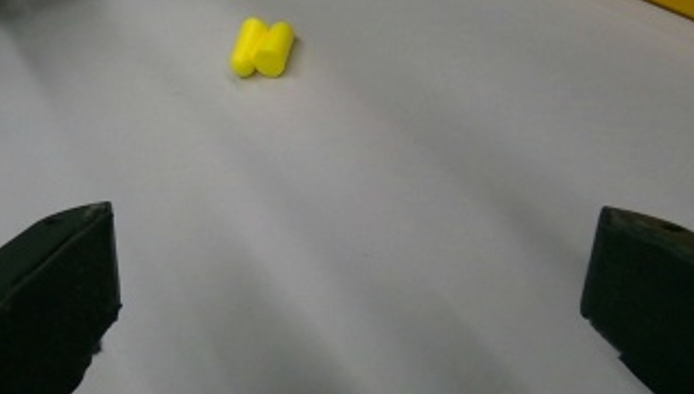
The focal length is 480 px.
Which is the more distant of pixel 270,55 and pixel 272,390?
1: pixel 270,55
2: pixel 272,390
1
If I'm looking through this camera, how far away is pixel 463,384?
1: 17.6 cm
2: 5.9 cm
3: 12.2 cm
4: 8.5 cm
3
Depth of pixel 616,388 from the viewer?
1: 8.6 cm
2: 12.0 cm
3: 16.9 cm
2
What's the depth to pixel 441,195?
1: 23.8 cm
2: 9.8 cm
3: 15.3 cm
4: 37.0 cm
3
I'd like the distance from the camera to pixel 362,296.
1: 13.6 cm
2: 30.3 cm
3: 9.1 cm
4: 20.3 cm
1
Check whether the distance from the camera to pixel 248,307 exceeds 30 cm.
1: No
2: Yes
1
